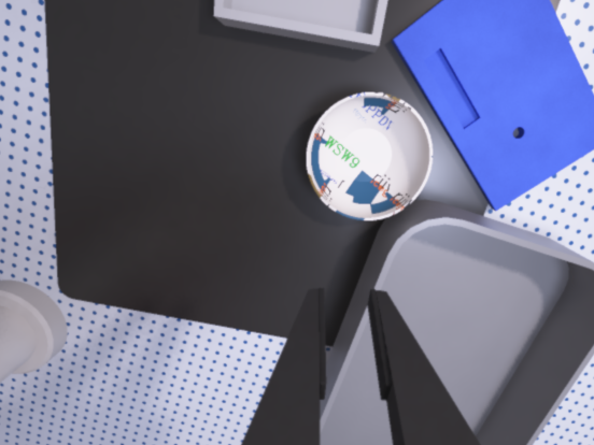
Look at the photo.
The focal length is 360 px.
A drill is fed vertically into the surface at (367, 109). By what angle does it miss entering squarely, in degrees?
48

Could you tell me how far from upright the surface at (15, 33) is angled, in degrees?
90

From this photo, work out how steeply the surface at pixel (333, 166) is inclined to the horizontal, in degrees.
37

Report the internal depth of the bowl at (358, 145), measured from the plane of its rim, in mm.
31

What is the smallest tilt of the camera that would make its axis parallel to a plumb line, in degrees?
17

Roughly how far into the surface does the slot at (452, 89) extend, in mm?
5

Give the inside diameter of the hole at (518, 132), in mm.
9

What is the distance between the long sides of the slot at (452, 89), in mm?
14

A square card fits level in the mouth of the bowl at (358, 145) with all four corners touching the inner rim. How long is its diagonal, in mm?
86

